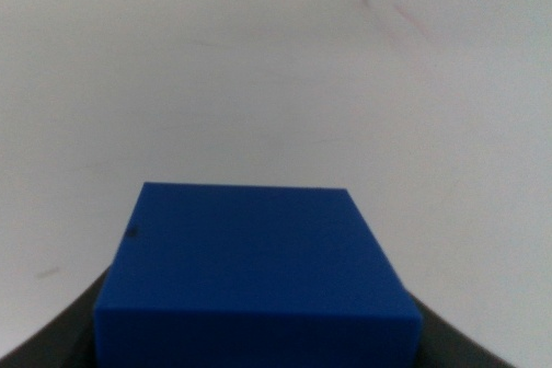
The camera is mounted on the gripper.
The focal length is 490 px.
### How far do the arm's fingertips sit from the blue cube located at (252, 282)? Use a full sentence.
The separation between the fingertips and the blue cube located at (252, 282) measures 3 centimetres.

